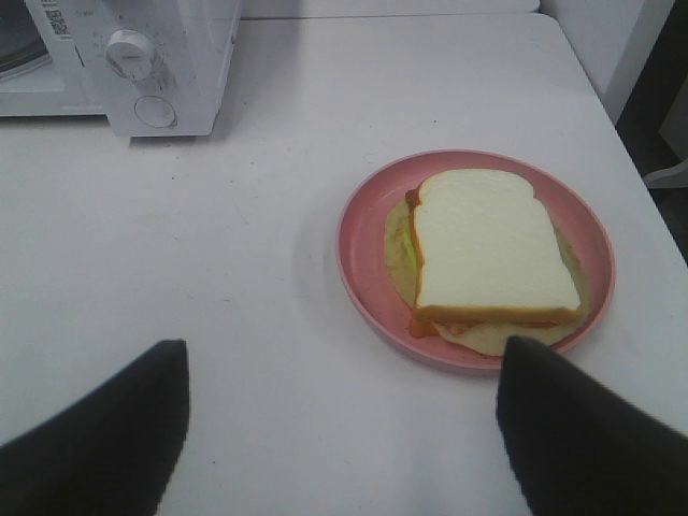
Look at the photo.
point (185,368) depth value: 11.6 cm
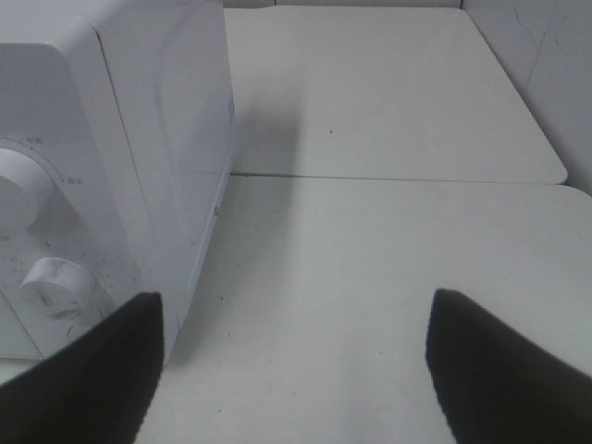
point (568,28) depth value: 55.0 cm
